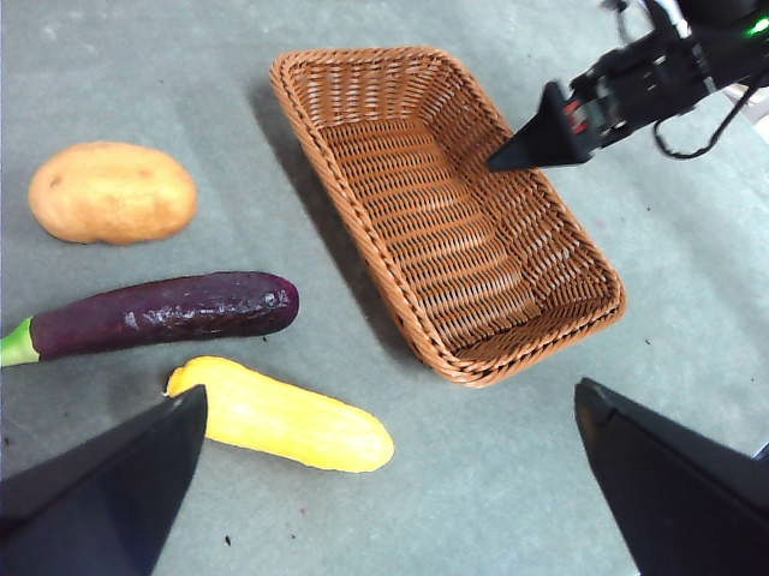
Operator: Would a person facing the camera need to reach to their left to get the eggplant?
Robot: No
Operator: Measuring distance in pixels from the image's bottom edge, which of the rounded orange-brown potato or the eggplant is closer?
Robot: The eggplant
Operator: To slide the eggplant away from the centre of the photo, which side of it should I push, right or left?
Robot: Right
Operator: Would a line sliding down from the top of the photo reach the eggplant before the rounded orange-brown potato?
Robot: No
